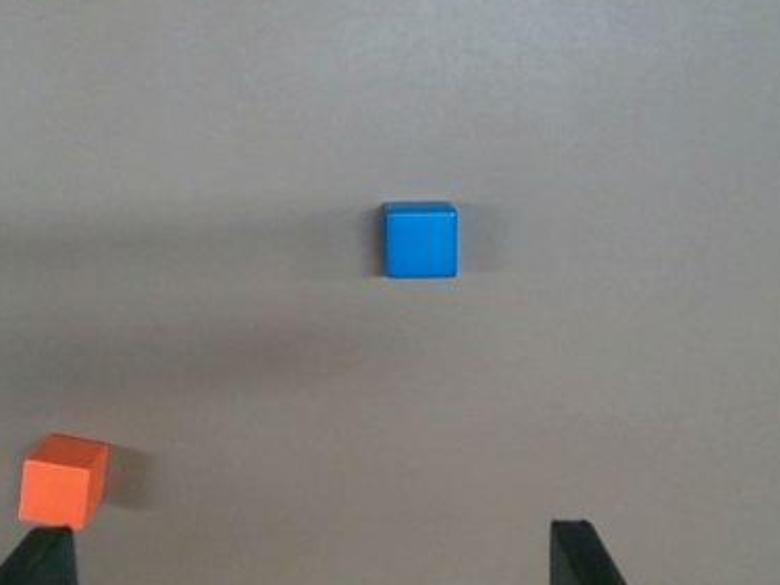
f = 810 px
In order to be centred horizontally, the orange-red cube @ (67,467) would have to be shifted to the right.
If the orange-red cube @ (67,467) were picked up and set down at the blue block @ (419,227), it would have traveled across the image to the right.
Considering only the image's vertical axis, the way the blue block @ (419,227) lies from the orange-red cube @ (67,467) is up.
